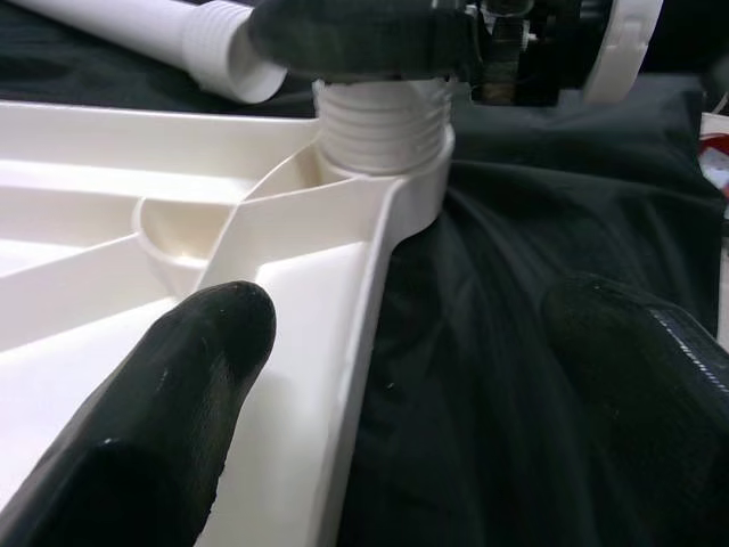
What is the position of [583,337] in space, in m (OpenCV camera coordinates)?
(0.039, 0.011, 0.082)

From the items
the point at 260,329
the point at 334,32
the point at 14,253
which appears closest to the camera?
the point at 260,329

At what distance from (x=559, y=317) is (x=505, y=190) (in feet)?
0.389

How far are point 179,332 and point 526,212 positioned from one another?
0.156 metres

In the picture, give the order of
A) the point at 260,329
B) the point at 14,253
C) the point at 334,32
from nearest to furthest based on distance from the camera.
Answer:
1. the point at 260,329
2. the point at 334,32
3. the point at 14,253

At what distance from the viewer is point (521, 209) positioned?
7.53 inches

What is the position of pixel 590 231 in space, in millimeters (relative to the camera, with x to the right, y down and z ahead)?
(88, -17, 182)

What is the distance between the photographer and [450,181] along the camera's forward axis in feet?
0.676

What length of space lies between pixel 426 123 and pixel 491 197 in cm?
5.3

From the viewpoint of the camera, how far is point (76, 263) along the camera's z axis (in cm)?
15.4

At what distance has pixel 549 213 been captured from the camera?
7.45 inches

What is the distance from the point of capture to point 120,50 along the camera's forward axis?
30.4 cm

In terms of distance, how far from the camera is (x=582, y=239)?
0.590 ft

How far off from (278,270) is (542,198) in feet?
0.373

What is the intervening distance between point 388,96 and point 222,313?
0.330 feet

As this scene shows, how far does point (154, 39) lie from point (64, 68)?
81 millimetres

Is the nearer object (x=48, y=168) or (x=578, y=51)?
(x=578, y=51)

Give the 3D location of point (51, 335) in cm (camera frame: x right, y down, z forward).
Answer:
(-11.2, 2.2, 16.3)

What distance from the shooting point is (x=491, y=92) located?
15.7cm

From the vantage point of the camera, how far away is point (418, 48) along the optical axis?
13.1 cm

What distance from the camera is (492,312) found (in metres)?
0.158

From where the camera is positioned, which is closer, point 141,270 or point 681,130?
point 141,270

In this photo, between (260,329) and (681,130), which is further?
(681,130)
